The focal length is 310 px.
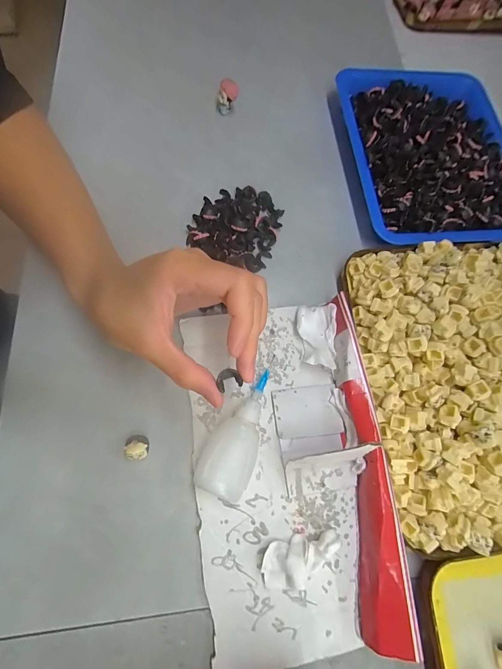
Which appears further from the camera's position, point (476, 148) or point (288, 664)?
point (476, 148)

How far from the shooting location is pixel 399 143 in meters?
0.293

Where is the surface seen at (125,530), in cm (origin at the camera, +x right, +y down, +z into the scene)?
(-8.5, 13.3, 20.9)

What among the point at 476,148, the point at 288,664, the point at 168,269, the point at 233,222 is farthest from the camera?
the point at 476,148

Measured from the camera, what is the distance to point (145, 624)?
194mm

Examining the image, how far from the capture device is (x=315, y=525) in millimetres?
219

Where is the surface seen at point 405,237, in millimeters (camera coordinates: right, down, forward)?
(138, -86, 274)

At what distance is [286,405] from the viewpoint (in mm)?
239

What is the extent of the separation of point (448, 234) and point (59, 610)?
406mm

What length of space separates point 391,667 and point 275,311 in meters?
0.256

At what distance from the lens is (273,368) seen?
0.820 feet

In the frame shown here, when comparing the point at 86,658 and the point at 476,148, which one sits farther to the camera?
the point at 476,148

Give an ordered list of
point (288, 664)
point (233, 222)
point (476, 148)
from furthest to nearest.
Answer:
point (476, 148)
point (233, 222)
point (288, 664)

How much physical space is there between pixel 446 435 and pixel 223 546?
0.175m

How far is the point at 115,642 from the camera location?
18.9 cm

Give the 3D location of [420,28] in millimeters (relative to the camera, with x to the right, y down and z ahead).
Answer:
(228, -410, 414)

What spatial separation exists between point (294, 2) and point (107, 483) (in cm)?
74.2

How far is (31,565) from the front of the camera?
197 mm

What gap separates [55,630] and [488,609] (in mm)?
284

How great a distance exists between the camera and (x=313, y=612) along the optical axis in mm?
203

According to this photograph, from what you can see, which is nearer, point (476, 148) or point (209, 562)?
point (209, 562)

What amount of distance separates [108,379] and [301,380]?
151mm

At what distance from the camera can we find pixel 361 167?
0.289 m
